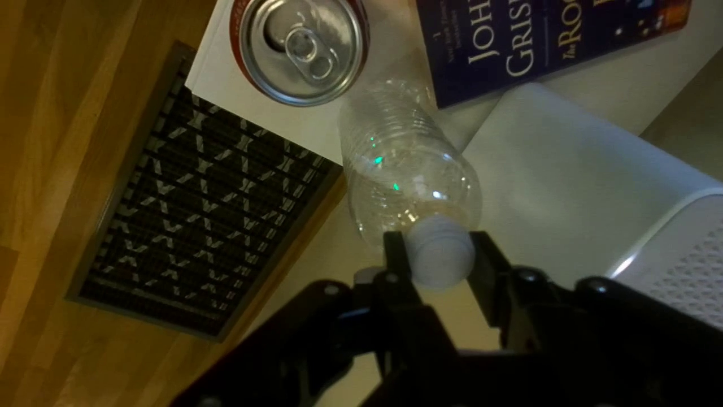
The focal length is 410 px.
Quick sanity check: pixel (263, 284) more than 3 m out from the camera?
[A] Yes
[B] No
B
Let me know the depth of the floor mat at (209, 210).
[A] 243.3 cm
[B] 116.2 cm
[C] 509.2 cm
B
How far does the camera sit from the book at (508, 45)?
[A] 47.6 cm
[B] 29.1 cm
B
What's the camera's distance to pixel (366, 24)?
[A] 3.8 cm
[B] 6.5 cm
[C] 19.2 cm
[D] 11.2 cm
C
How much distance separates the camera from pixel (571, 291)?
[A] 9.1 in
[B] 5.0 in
B
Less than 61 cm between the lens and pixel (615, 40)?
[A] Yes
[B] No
A
